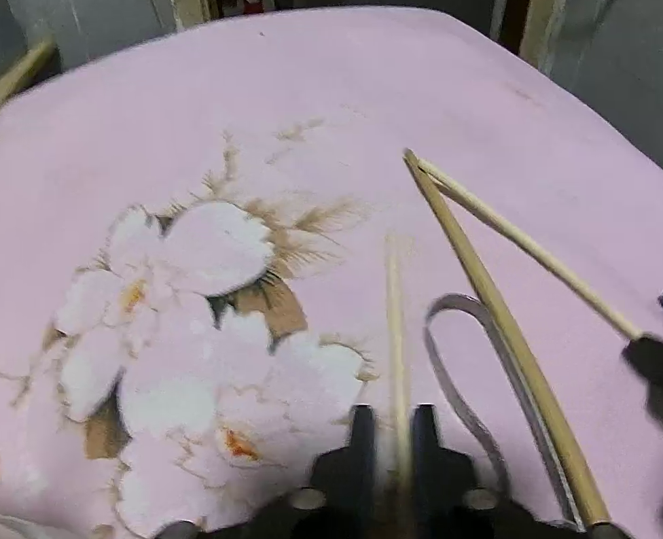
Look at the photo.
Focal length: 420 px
Quick one: depth of the metal peeler near (458, 302) in centimetres? Number only.
=> 14.0
Need the closer of the pink flowered cloth near (318, 92) and the spot at pixel (490, 253) to the camera.
=> spot at pixel (490, 253)
What's the distance from my viewpoint to the thin chopstick near (395, 315) in centimetres? Number only.
=> 14.0
Compared with the spot at pixel (527, 173), is the spot at pixel (205, 94) closer to the camera? (yes/no)
=> No
Which one is deeper in the image, the spot at pixel (623, 62) or the spot at pixel (186, 262)?
=> spot at pixel (623, 62)
Which one is deeper in the image, the spot at pixel (73, 239) or the spot at pixel (593, 408)?
=> spot at pixel (73, 239)
